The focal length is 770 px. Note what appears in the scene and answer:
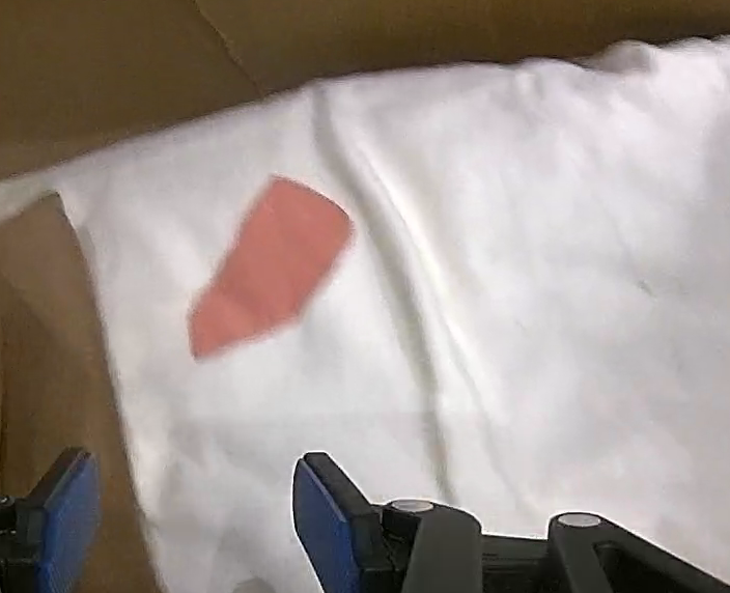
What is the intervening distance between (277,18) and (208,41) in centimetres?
4.0

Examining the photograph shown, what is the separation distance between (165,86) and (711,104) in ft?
0.84

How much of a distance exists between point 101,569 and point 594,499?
0.486 ft

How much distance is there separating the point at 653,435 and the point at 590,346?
0.109 ft

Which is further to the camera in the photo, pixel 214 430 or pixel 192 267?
pixel 192 267

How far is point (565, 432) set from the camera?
0.687ft

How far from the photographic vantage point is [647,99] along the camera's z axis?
25.3 centimetres

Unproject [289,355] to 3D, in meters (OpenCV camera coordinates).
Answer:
(-0.024, 0.019, 0.250)

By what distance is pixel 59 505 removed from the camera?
0.316 ft

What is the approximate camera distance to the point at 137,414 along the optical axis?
0.25 m

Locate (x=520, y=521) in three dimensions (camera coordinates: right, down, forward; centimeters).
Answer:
(4.2, 5.8, 19.6)

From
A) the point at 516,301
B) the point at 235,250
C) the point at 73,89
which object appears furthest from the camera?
the point at 73,89

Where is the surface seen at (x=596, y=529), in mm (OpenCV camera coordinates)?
(30, 29, 92)

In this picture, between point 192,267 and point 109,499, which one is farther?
point 192,267

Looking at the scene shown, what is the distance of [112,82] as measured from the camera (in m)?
0.37

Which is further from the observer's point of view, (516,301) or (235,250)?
(235,250)

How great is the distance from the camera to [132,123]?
1.287 ft

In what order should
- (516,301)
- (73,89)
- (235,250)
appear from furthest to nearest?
(73,89), (235,250), (516,301)

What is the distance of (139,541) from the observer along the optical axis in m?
0.23

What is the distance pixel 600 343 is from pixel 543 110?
3.56 inches

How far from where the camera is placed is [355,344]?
244 mm

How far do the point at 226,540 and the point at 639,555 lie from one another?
156mm

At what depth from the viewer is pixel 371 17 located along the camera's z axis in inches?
12.15
